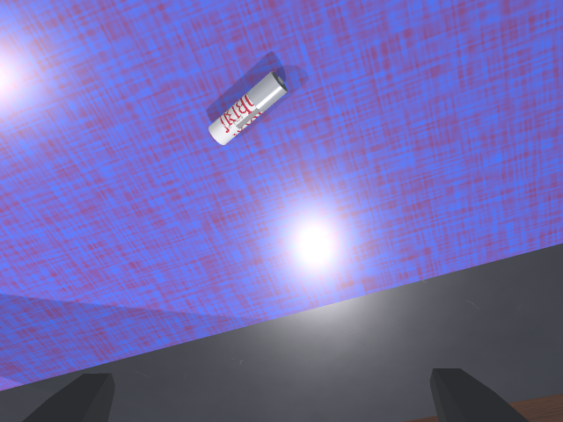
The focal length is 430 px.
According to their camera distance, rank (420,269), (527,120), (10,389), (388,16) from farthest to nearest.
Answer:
(10,389) > (420,269) > (527,120) > (388,16)

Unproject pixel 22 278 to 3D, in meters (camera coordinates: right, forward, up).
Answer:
(-0.194, 0.325, -0.050)

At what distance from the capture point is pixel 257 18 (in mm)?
234

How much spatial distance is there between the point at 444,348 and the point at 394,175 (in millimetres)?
174

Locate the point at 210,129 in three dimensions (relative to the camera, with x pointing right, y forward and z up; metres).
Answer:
(-0.041, 0.254, 0.048)

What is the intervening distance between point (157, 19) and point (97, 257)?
17.3 cm

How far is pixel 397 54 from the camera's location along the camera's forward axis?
0.799 ft

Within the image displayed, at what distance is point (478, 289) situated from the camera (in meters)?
0.332

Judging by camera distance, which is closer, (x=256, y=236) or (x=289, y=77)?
(x=289, y=77)

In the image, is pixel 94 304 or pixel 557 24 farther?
pixel 94 304

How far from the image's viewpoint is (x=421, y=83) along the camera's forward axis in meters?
0.252

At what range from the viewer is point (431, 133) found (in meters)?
0.267

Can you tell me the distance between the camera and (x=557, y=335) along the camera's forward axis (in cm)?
35.8

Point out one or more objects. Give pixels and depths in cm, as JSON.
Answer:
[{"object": "battery", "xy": [248, 108], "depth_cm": 24.5}]

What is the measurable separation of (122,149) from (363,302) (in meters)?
0.209

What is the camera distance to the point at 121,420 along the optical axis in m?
0.415

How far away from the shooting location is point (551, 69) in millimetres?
248

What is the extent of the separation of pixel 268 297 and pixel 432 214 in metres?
0.136
